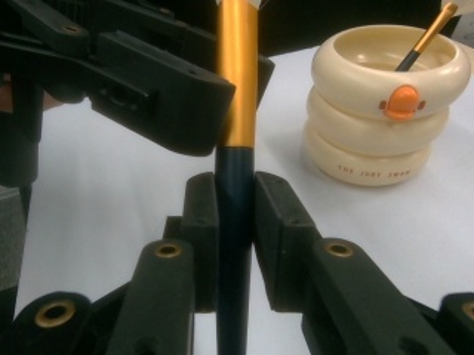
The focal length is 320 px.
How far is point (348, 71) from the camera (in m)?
0.21
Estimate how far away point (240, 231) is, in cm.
8.9
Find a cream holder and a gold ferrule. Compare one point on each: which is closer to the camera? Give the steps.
Cream holder: pixel (378, 107), depth ≈ 20.9 cm
Gold ferrule: pixel (242, 107), depth ≈ 8.6 cm
Comparison: 8.6 < 20.9
Closer to the camera: gold ferrule
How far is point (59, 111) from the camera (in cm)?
39.7
